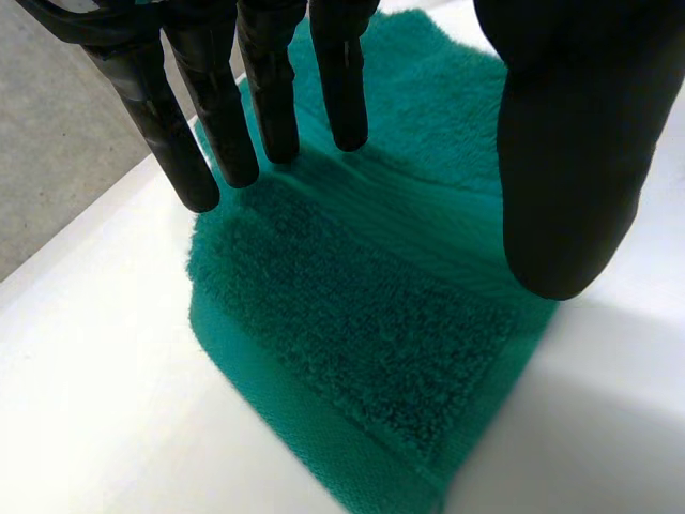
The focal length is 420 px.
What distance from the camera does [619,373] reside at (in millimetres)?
191

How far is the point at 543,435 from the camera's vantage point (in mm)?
188

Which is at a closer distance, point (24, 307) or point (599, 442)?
point (599, 442)

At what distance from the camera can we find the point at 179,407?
274 mm

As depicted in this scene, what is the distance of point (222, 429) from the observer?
0.825 feet

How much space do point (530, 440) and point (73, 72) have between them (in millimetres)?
675

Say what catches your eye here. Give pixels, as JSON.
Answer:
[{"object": "towel", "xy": [364, 320]}]

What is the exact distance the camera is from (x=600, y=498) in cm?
16.8

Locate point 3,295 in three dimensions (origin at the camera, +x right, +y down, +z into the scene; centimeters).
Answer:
(-41.5, 4.2, 50.8)

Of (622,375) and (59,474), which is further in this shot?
(59,474)

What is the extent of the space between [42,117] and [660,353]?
0.69m

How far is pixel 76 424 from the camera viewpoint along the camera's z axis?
30.7 centimetres

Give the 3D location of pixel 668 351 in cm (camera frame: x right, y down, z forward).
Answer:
(14.7, 4.1, 18.9)

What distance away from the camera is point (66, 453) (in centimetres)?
29.3

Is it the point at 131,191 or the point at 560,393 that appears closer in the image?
the point at 560,393

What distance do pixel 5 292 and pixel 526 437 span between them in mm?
594

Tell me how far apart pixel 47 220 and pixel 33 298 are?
0.542 feet

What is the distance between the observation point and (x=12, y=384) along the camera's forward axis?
1.202 feet
